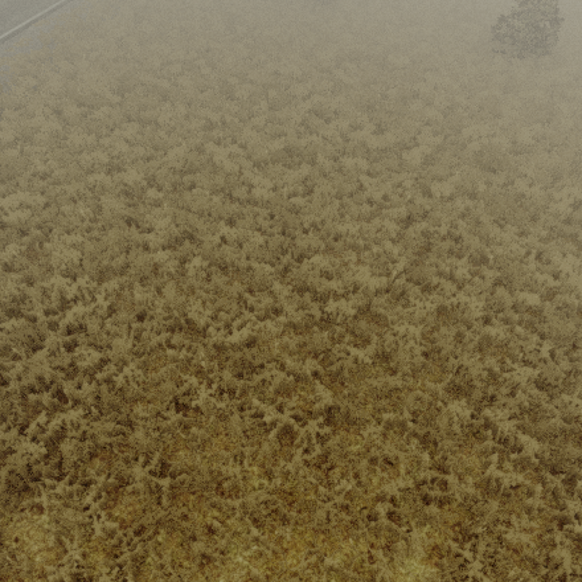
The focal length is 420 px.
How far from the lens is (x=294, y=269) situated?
29.7 ft

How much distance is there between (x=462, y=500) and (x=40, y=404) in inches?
272

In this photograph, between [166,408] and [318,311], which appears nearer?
[166,408]

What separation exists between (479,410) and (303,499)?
3605mm

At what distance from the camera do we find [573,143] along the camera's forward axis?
1412 cm

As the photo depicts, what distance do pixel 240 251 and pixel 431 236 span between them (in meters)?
4.79

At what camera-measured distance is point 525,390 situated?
7.56 m

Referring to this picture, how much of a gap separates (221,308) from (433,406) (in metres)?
4.56

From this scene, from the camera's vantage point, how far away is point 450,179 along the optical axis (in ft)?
40.8

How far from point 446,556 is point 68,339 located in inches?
284

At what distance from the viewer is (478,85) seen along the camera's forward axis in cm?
1761

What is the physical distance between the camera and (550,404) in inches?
286

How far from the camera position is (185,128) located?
14235mm

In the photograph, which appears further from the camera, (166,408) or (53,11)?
(53,11)

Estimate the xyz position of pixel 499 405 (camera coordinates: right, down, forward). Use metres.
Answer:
(3.61, 2.00, 7.28)

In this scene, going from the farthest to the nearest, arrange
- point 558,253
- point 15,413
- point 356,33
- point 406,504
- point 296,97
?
point 356,33
point 296,97
point 558,253
point 15,413
point 406,504

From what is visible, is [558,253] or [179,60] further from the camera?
[179,60]

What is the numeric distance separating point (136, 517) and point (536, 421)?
6.38 meters

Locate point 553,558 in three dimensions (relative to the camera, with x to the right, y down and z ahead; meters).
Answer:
(3.50, 3.58, 5.51)

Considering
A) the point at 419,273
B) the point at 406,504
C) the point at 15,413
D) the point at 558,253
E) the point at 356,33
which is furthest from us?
the point at 356,33

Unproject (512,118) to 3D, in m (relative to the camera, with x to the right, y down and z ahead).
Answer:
(8.16, -6.33, 16.03)

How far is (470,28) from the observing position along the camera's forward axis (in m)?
23.7

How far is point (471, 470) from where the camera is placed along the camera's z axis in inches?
260
